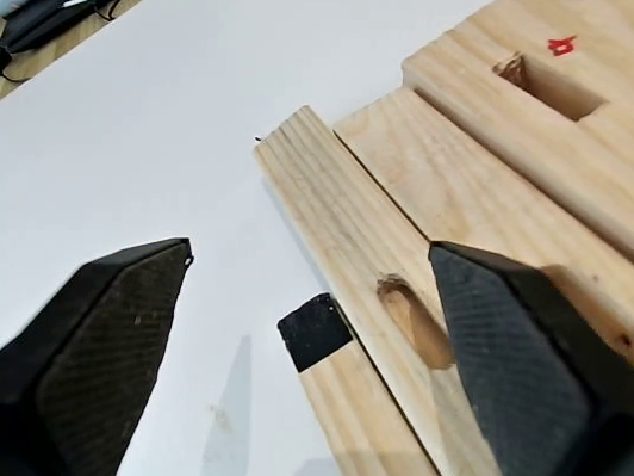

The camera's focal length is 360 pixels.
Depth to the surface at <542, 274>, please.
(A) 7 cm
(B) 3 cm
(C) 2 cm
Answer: (A)
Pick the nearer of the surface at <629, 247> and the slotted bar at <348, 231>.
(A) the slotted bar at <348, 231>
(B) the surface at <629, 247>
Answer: (B)
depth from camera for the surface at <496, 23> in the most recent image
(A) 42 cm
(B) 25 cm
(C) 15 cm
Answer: (C)
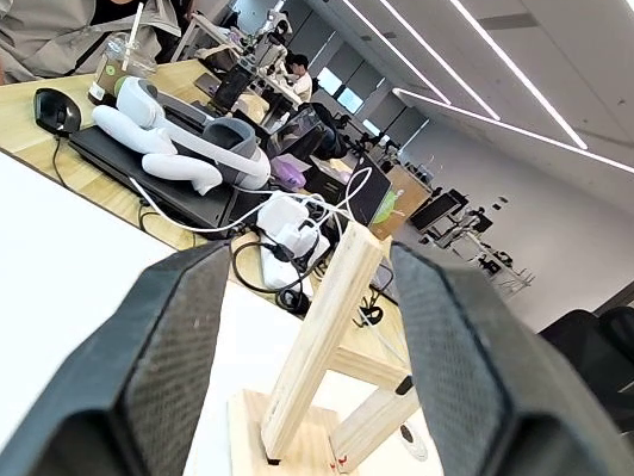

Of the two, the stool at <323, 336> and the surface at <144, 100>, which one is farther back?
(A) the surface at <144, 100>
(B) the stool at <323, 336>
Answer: (A)
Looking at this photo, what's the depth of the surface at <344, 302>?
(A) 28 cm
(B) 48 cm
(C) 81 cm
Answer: (A)
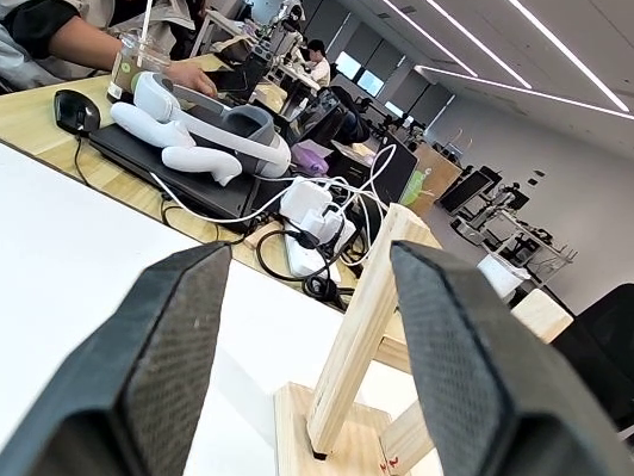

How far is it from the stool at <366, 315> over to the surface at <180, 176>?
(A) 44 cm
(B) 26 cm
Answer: (A)
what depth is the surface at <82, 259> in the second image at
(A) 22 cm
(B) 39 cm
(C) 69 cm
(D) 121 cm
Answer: (B)
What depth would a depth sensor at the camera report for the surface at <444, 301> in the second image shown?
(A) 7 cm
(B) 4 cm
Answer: (A)
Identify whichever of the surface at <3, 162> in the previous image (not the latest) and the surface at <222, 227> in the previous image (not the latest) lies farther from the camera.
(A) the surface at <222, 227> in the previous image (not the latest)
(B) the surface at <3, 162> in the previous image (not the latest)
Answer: (A)
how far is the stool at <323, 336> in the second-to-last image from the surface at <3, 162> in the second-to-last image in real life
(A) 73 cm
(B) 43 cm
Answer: (B)
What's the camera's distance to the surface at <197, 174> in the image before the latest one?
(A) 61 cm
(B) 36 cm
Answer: (A)
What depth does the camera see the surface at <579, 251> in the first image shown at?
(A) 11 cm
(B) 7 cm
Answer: (A)
